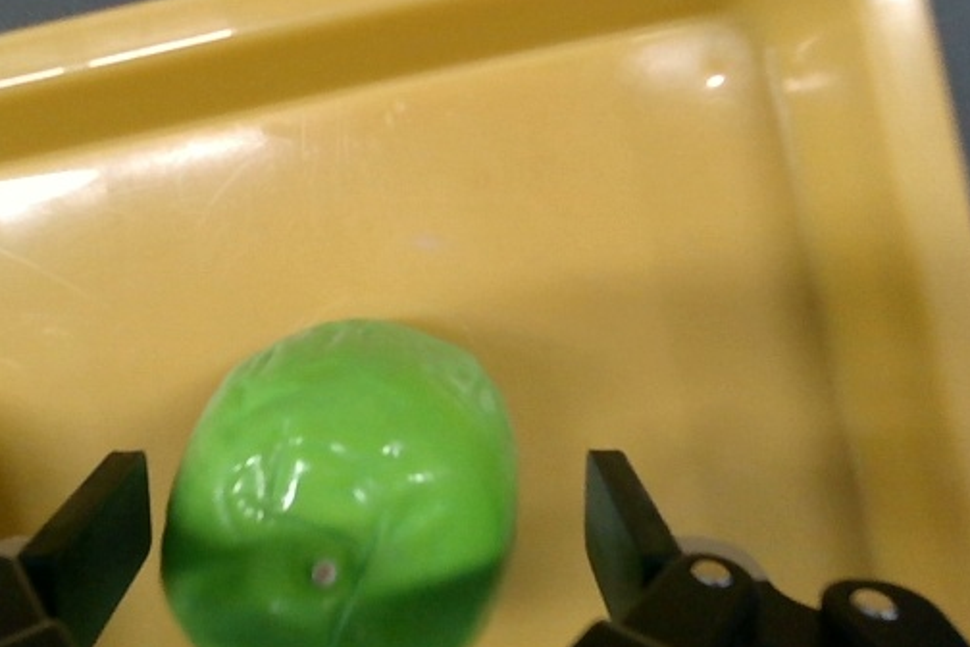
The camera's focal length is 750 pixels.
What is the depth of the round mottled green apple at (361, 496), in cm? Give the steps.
True size ~ 6.3 cm
Edge pixels: (170, 496), (516, 496)
Size in pixels = 516 - 170 = 346 px
Depth = focal length * true size / size in pixels = 750 * 6.3 / 346 = 13.7 cm
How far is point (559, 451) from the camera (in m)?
0.192
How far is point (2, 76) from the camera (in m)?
0.166
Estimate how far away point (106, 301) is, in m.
0.196
